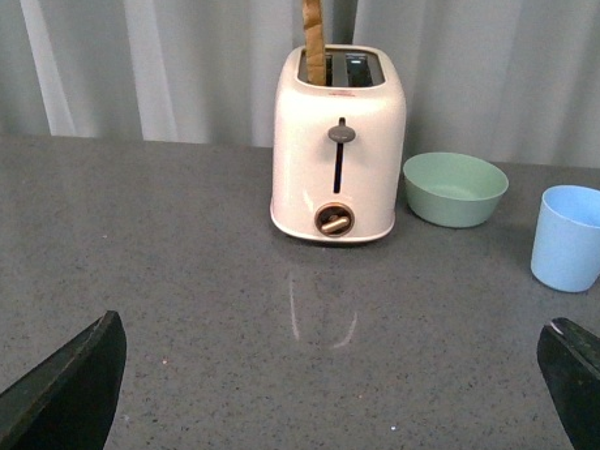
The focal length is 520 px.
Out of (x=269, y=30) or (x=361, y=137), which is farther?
(x=269, y=30)

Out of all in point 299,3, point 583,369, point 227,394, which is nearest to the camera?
point 583,369

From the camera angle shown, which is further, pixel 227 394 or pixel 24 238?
pixel 24 238

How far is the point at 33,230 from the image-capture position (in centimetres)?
57.1

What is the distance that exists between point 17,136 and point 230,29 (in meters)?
0.388

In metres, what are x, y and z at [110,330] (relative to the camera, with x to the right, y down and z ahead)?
(-0.034, 0.019, 0.093)

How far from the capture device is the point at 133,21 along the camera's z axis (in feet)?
2.235

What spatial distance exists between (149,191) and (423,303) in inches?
14.49

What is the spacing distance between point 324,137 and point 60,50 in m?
0.447

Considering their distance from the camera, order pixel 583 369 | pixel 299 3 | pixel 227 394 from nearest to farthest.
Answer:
pixel 583 369 → pixel 227 394 → pixel 299 3

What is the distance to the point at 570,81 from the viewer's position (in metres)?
0.698

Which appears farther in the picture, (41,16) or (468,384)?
(41,16)

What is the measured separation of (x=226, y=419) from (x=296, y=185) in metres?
0.233

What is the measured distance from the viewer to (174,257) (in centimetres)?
53.6

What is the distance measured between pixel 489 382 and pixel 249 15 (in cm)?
52.4

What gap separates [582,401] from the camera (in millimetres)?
89

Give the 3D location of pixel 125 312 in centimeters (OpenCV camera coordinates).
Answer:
(-15.7, 7.9, 46.3)

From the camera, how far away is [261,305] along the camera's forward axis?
477mm

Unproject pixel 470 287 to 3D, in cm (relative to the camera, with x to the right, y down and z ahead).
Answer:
(16.6, 6.1, 51.4)

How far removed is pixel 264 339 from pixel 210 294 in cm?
7.9

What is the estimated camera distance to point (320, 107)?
0.475m

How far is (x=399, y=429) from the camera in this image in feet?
1.215

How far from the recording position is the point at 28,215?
0.598m
